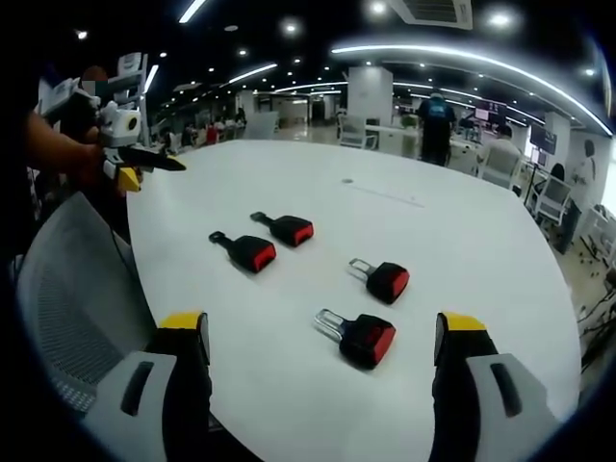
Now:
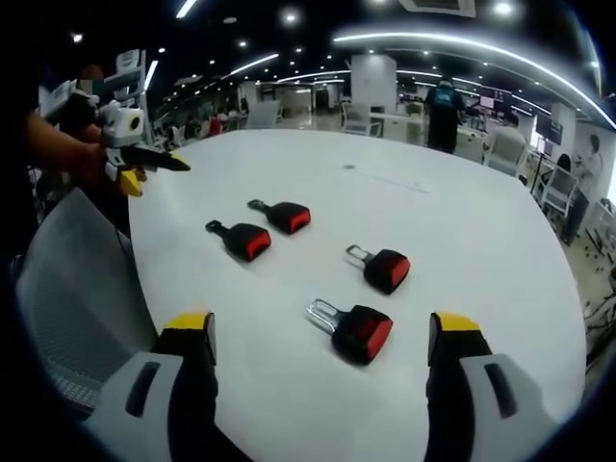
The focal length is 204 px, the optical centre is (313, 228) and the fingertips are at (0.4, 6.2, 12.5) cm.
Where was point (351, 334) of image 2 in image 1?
[357, 341]
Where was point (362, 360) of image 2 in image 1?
[367, 365]
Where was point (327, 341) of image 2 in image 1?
[335, 348]
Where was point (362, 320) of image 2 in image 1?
[368, 328]
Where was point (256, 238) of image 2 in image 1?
[262, 250]
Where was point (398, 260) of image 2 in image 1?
[399, 272]
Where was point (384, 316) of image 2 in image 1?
[388, 324]
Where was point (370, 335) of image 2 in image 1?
[375, 341]
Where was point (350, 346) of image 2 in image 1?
[357, 352]
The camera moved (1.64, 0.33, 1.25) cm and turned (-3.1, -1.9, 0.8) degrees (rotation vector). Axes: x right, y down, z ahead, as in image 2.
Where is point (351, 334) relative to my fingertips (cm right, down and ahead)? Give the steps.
In image 1: (357, 341)
Lens distortion: too large to triangulate
Depth ~ 16.6 cm
Right of the camera ~ 3.5 cm
Down from the camera ~ 9.7 cm
From the fingertips = (right, down, depth) - fingertips = (3.5, 9.7, 16.6) - (0.4, 6.2, 12.5) = (3.1, 3.5, 4.1) cm
Between the fingers? no
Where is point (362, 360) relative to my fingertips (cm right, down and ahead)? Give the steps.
In image 1: (367, 365)
Lens distortion: too large to triangulate
Depth ~ 15.8 cm
Right of the camera ~ 4.6 cm
Down from the camera ~ 12.4 cm
From the fingertips = (right, down, depth) - fingertips = (4.6, 12.4, 15.8) - (0.4, 6.2, 12.5) = (4.2, 6.2, 3.3) cm
Between the fingers? no
